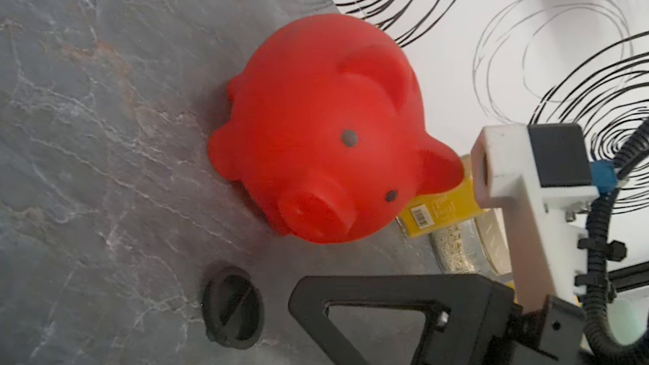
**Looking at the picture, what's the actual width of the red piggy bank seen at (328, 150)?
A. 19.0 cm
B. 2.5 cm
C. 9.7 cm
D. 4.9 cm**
C

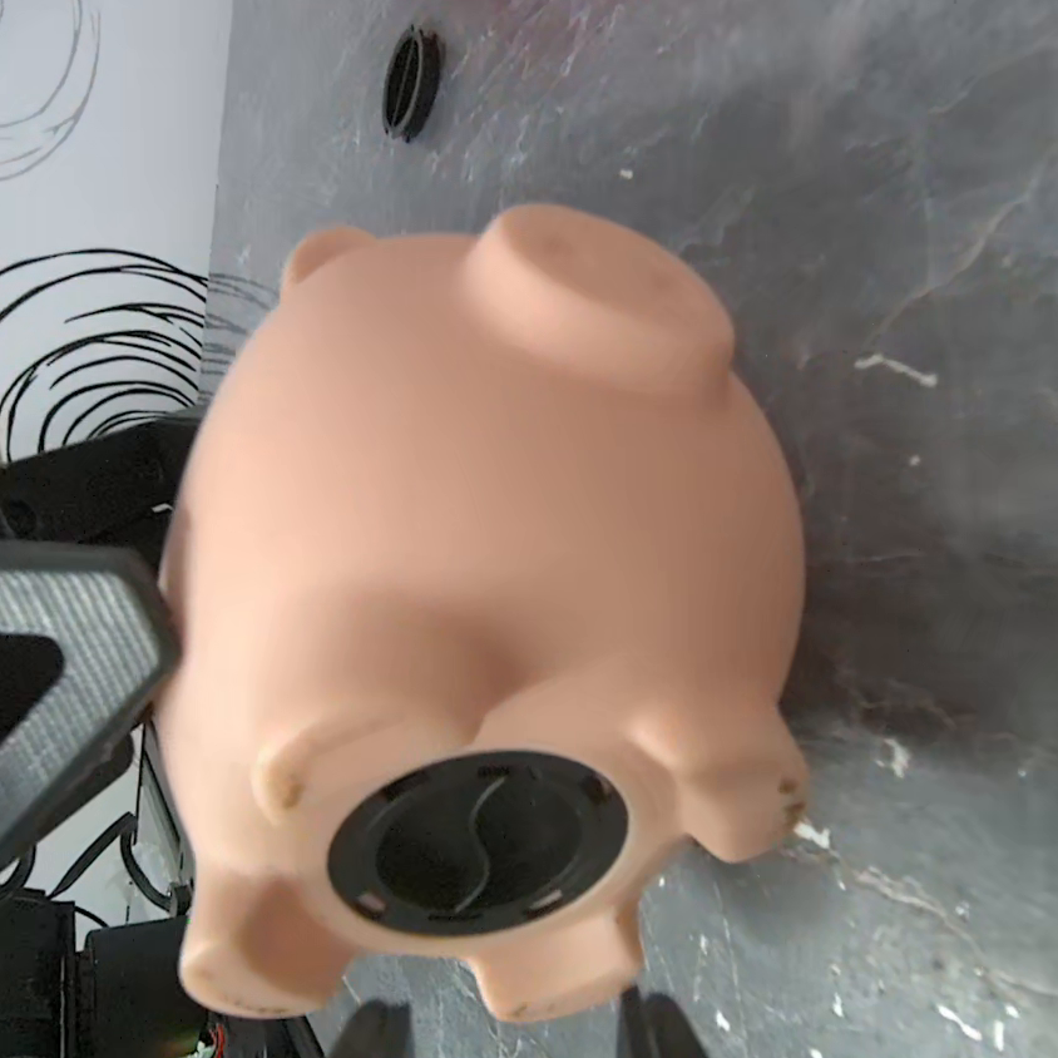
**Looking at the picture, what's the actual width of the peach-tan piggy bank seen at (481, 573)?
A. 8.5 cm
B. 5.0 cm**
A

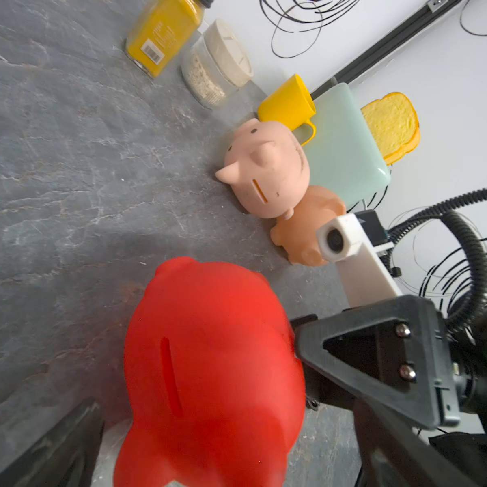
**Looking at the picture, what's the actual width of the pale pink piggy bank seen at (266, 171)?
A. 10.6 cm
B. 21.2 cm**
A

